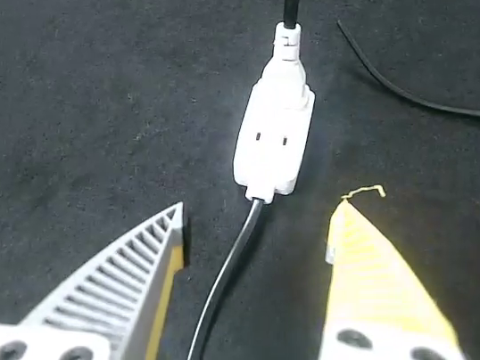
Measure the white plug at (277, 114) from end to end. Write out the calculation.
Physical size ~ 7.2 cm
Edge pixels: (258, 198), (298, 25)
Size in the image = sqrt((298 - 258)**2 + (198 - 25)**2) = 178 px
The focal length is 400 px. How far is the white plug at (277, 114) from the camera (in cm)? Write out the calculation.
Distance from the camera = focal length * physical size / size in the image = 400 * 7.2 / 178 = 16.2 cm
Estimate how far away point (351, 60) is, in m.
0.21
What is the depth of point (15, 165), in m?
0.21
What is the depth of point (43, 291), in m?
0.18
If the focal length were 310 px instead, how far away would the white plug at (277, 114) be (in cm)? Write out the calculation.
Distance from the camera = focal length * physical size / size in the image = 310 * 7.2 / 178 = 12.5 cm
